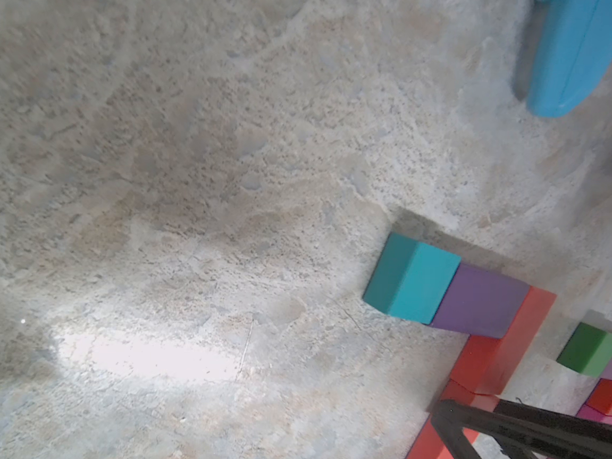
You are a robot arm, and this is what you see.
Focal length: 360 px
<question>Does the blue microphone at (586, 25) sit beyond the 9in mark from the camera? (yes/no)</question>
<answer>No.</answer>
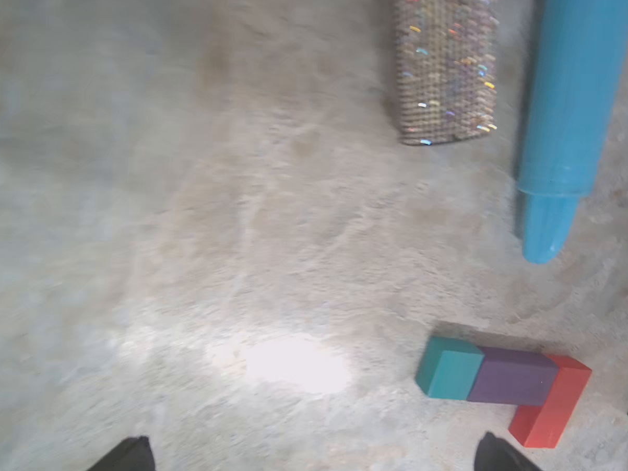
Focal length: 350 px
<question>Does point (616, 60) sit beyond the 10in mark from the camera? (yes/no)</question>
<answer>No.</answer>
